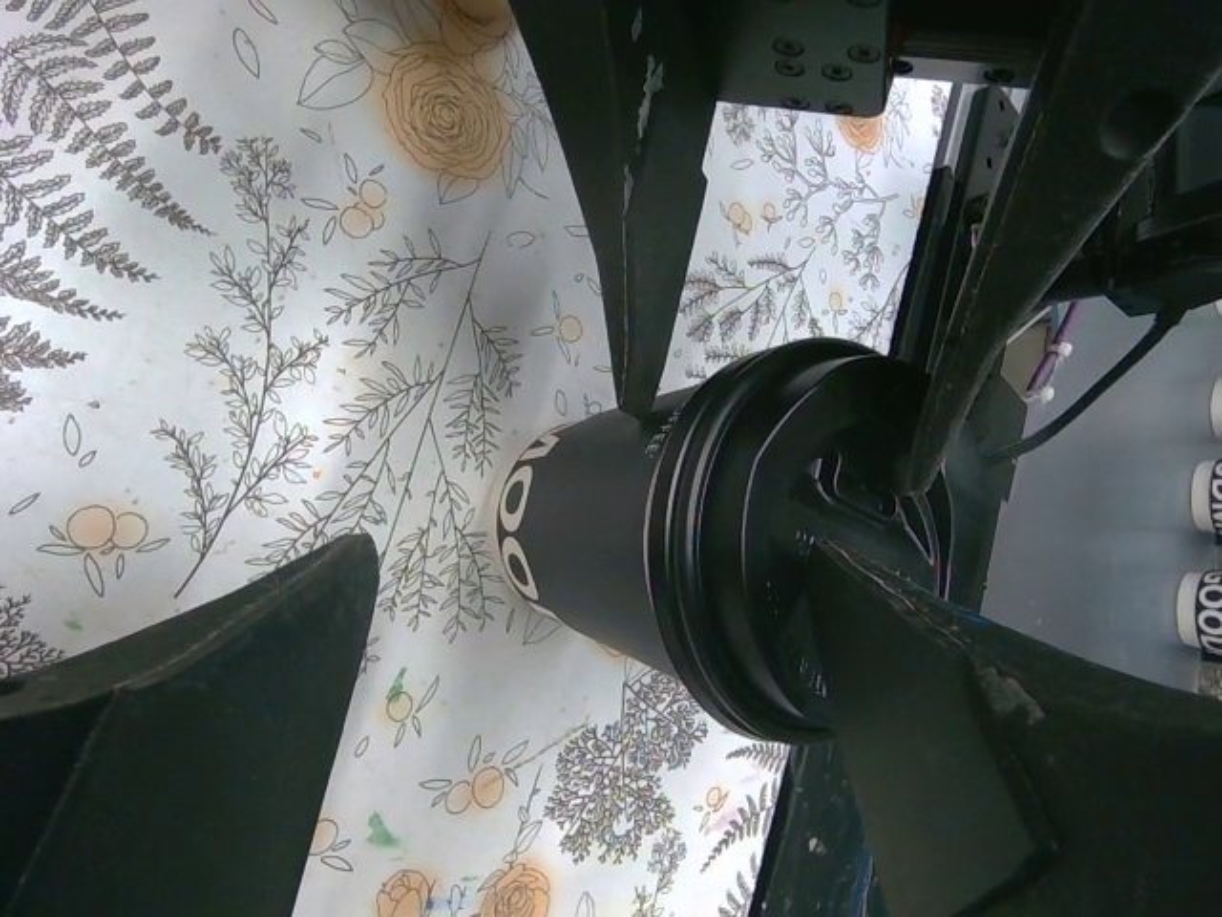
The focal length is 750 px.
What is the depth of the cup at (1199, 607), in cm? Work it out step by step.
Real span ≈ 6.3 cm
Opposite edges: (1199, 572), (1199, 648)
Span in pixels = 648 - 572 = 76 px
Depth = focal length · real span / span in pixels = 750 · 6.3 / 76 = 62.2 cm
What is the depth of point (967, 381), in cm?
13.6
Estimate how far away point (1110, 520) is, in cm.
52.7
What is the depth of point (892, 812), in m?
0.105
